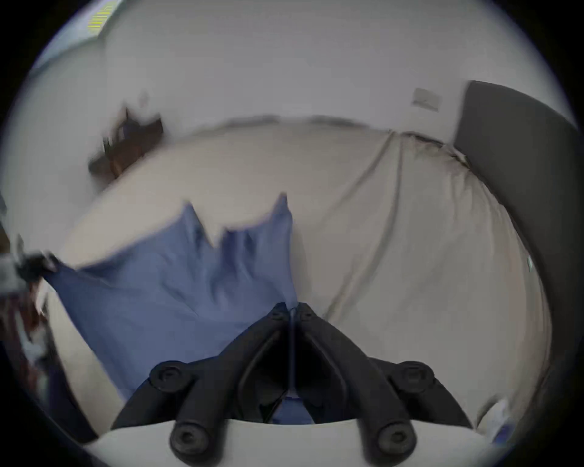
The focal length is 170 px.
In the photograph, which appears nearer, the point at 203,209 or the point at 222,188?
the point at 203,209

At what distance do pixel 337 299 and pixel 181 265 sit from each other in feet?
0.900

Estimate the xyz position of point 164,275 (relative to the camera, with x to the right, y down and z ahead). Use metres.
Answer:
(-0.243, 0.080, 0.265)

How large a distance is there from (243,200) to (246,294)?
242 millimetres

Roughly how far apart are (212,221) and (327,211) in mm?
250

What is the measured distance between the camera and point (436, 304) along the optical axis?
18.5 cm

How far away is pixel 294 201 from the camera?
376 mm

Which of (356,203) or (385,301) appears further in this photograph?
(356,203)

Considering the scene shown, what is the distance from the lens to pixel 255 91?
0.825 metres

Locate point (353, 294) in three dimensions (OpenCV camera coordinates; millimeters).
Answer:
(86, 85, 223)

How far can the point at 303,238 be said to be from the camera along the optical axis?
0.302 metres

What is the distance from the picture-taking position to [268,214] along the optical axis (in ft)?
1.167

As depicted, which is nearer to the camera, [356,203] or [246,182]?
[356,203]

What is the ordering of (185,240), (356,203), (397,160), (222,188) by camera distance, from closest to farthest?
(185,240)
(356,203)
(222,188)
(397,160)

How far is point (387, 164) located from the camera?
0.488m

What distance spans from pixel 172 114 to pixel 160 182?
998mm

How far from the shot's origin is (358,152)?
560 mm

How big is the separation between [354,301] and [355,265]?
0.060m

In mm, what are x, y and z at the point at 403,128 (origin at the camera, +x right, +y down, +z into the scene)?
(662, -624, 757)

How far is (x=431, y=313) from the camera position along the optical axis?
179 mm

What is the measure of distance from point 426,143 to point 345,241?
951 mm

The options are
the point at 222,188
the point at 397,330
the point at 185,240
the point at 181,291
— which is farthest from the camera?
the point at 222,188

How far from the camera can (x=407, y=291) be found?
211 millimetres
